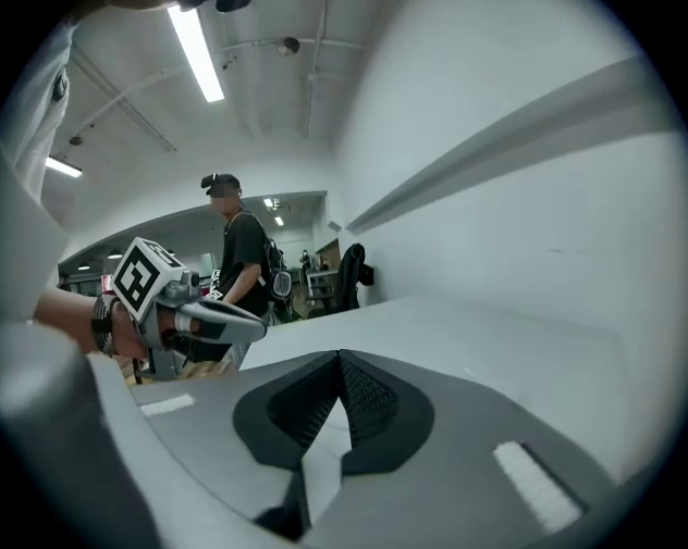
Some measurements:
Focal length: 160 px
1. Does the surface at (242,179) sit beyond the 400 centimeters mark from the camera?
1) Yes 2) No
2
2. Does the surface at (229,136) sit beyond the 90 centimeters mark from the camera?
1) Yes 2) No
1
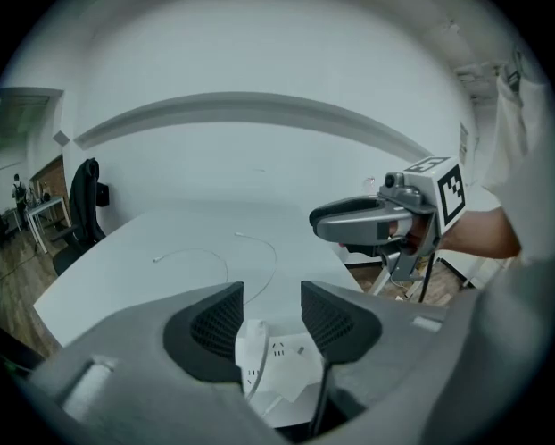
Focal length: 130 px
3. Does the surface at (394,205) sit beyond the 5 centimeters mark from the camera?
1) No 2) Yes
2
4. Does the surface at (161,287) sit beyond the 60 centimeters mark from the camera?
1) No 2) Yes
1
